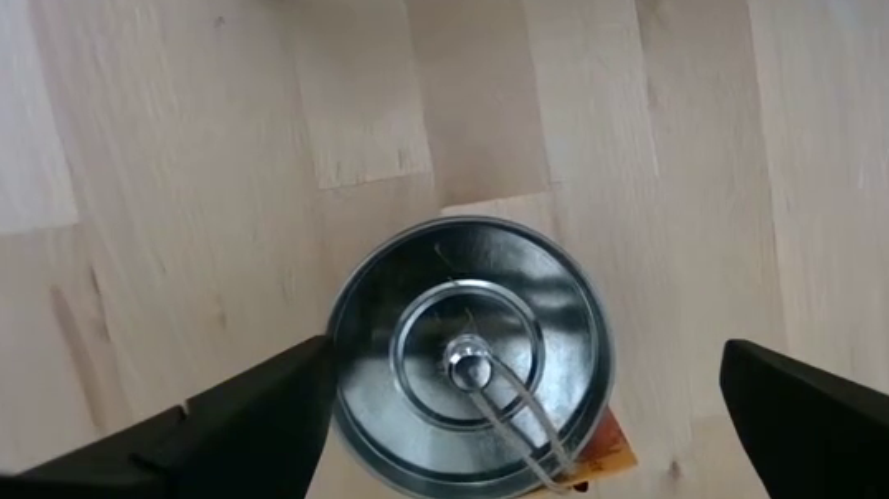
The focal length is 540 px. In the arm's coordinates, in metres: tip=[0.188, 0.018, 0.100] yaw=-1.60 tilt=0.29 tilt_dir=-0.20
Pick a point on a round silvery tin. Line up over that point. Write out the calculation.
Round silvery tin: at (468, 361)
Going straight down, the gripper lands at: (521, 339)
Offset right in the image ≈ -0.014 m
Offset up in the image ≈ -0.004 m
Image right, in the arm's axes = (cos(yaw), sin(yaw)) = (cos(-1.60), sin(-1.60)) = (-0.029, -1.000)
Image up, in the arm's axes = (-sin(yaw), cos(yaw)) = (1.000, -0.029)
Move = offset right * image right + offset up * image up = -0.014 * (-0.029, -1.000) + (-0.004) * (1.000, -0.029) = (-0.004, 0.014) m
New position = tip + move = (0.188, 0.018) + (-0.004, 0.014) = (0.184, 0.032) m
Length of the move = sqrt((-0.004)^2 + 0.014^2) = 0.015 m
Already lined up (within 0.02 m)? 0.015 < 0.02, so yes
